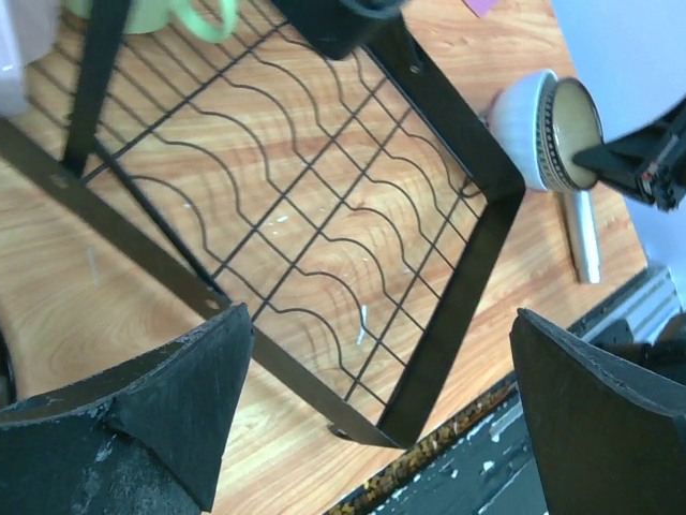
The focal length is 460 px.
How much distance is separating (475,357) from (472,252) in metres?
0.103

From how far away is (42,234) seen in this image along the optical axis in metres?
0.280

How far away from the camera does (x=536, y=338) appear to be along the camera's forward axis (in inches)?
4.75

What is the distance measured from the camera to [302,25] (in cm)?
10.9

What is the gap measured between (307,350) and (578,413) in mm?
270

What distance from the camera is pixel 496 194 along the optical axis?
1.510 feet

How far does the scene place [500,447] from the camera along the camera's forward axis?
0.431 metres

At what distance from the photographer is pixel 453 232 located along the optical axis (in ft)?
1.445

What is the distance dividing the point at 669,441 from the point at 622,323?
2.073 ft

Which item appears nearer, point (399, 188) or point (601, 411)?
point (601, 411)

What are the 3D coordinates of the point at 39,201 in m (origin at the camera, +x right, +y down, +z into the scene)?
(-0.175, -0.033, 0.283)

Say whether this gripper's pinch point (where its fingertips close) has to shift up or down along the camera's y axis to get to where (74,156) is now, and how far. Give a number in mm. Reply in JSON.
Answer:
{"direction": "up", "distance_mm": 66}

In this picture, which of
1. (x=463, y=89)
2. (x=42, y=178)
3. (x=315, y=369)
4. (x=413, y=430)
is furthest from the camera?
(x=463, y=89)

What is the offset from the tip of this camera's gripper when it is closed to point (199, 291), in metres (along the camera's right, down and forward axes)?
(-0.092, 0.000, 0.118)

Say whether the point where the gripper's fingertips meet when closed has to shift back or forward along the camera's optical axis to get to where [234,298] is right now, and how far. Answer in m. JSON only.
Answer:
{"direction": "forward", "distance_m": 0.182}

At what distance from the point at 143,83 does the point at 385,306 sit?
24.4 cm

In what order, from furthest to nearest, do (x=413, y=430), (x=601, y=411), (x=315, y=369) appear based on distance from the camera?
(x=315, y=369)
(x=413, y=430)
(x=601, y=411)

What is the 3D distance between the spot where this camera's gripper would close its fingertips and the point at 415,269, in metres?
0.272

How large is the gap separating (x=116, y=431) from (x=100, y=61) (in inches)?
5.76

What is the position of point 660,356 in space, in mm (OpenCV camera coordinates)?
(331, 103, 449)

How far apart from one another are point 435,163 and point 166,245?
259 mm

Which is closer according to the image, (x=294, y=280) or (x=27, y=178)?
(x=27, y=178)

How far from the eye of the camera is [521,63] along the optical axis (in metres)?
0.608

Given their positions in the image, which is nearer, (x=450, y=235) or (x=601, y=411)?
(x=601, y=411)

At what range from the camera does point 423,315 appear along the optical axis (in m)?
0.410

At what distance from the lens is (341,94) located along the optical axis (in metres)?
0.415

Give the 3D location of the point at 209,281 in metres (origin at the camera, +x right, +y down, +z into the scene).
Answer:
(-0.071, 0.013, 0.258)
